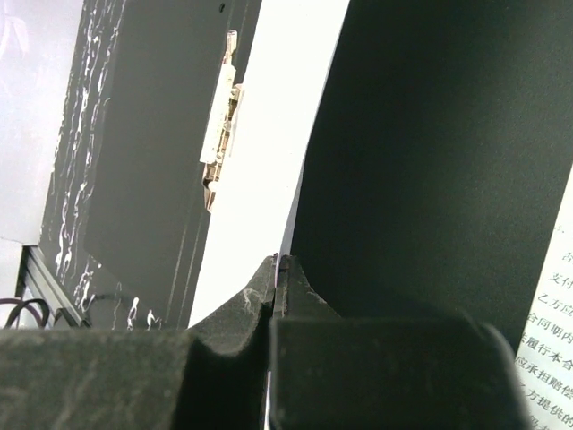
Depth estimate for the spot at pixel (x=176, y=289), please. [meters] About 0.33 m.
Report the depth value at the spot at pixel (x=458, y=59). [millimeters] About 174 mm.
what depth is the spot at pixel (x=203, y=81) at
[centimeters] About 33 cm.
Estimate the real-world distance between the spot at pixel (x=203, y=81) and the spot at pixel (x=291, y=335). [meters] About 0.33 m.
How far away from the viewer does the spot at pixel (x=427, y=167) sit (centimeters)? About 18 cm.
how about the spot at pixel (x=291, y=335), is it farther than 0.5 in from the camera Yes.
